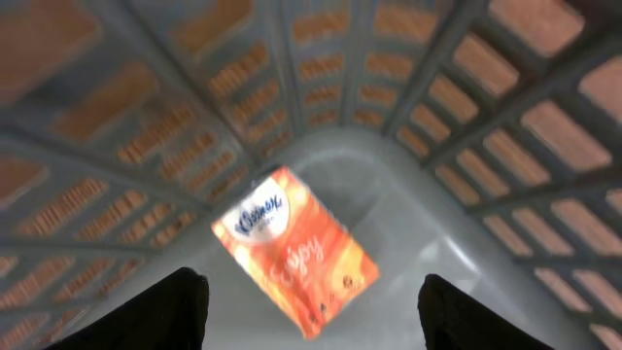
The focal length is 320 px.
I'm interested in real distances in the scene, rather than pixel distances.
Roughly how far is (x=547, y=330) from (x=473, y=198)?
0.086 m

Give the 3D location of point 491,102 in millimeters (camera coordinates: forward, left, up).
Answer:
(110, -63, 26)

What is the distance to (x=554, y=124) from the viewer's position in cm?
9.6

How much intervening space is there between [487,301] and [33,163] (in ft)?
0.699

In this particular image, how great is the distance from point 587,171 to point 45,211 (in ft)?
0.558

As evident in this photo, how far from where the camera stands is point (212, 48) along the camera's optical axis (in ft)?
0.304

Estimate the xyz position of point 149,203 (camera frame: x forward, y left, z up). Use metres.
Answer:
(0.133, 0.069, -0.012)

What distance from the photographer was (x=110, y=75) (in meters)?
0.078

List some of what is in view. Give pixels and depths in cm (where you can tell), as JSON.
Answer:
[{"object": "grey basket floor", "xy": [428, 224], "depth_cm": 18.7}, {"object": "orange tissue pack", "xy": [293, 247]}]

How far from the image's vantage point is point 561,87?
0.283 ft

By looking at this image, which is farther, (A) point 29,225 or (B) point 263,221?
(B) point 263,221

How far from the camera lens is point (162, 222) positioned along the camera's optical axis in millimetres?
153

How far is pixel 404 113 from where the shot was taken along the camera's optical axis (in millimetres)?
153

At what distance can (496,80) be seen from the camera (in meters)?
0.101

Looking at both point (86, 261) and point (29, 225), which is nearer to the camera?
point (29, 225)

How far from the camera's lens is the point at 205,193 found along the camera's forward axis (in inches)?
6.29

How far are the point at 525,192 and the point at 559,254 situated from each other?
3.6 cm

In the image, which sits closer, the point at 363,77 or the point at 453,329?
the point at 453,329
